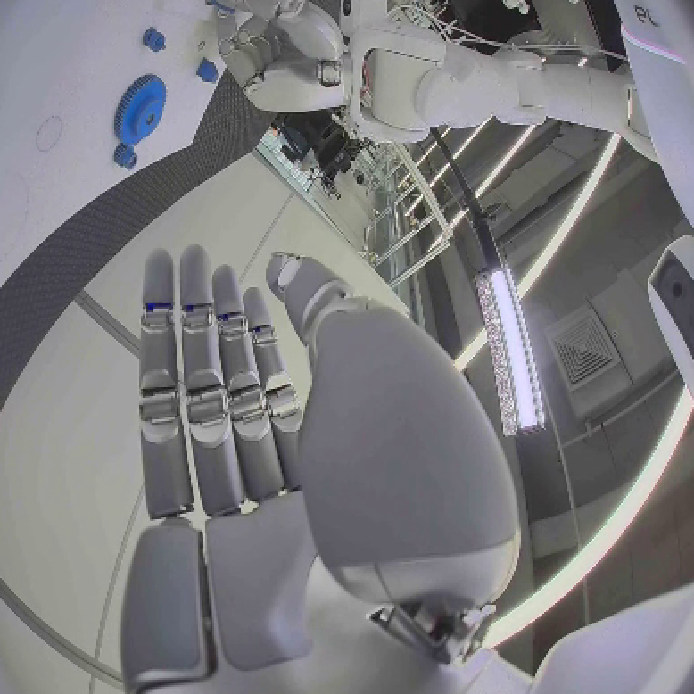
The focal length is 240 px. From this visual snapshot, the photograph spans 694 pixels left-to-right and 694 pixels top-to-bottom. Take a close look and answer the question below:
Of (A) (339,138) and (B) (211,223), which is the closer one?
(B) (211,223)

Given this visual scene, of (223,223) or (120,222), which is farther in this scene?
(223,223)

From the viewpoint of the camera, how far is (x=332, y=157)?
5.749 feet

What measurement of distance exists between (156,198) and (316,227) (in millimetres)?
1026

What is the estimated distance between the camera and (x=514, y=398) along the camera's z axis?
540 millimetres

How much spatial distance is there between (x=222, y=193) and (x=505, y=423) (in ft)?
4.42

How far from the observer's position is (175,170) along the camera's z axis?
0.29 m

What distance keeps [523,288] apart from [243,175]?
78.01 inches

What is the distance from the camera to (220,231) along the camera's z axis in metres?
1.07

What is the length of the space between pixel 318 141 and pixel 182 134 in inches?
66.12

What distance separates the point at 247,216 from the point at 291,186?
27.9cm

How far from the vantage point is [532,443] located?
202.2 centimetres

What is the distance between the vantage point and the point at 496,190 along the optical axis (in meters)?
2.94

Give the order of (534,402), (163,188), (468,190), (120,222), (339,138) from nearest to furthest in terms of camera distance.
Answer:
(120,222)
(163,188)
(534,402)
(468,190)
(339,138)

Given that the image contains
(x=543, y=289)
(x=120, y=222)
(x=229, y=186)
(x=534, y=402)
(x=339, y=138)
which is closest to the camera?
(x=120, y=222)

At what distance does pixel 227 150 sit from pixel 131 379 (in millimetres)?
960

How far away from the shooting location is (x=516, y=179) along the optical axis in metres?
2.73

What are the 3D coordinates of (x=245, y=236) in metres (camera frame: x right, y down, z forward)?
(-0.542, -0.480, 1.178)

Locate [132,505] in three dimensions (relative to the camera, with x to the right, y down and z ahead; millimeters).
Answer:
(-953, 582, 731)

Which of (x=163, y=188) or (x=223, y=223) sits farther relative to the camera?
(x=223, y=223)

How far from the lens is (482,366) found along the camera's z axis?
2510 millimetres

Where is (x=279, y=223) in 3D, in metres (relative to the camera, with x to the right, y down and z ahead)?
(-0.372, -0.551, 1.249)

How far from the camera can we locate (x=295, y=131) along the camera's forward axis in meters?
1.54
